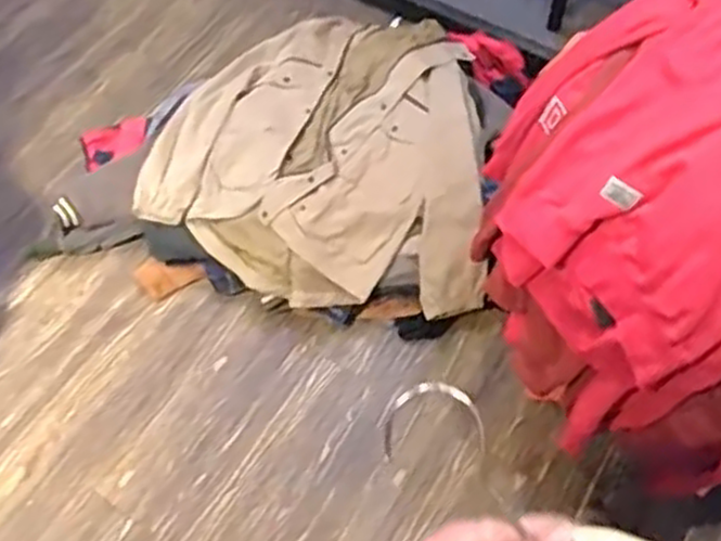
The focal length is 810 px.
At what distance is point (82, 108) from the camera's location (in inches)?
78.29

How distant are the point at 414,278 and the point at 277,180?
1.101ft

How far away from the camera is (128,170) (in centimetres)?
174.5

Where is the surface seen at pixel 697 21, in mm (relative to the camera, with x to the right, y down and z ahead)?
(422, -312, 1003)

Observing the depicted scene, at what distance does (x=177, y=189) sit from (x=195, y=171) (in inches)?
2.07

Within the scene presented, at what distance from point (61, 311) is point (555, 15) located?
4.277 feet

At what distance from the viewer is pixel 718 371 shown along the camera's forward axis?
102.2cm

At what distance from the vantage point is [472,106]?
161.1 centimetres

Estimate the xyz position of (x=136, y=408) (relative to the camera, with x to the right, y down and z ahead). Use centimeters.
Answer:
(-43.9, 26.9, 159.0)

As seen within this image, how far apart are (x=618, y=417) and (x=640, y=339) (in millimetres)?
195

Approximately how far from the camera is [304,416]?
1.569m

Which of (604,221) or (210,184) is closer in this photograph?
(604,221)

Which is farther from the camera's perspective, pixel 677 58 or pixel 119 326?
pixel 119 326

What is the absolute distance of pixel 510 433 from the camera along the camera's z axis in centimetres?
155.6

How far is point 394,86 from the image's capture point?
5.469 feet

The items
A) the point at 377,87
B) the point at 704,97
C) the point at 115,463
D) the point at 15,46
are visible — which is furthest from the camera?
the point at 15,46

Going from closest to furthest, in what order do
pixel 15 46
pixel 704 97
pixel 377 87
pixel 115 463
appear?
pixel 704 97, pixel 115 463, pixel 377 87, pixel 15 46

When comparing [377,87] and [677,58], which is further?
[377,87]

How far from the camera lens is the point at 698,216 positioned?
0.946m

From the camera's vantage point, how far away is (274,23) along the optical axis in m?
2.091

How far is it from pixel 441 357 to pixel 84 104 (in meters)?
1.093

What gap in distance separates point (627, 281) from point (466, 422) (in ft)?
2.091

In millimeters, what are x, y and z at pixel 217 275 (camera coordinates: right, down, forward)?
(-295, 11, 1669)
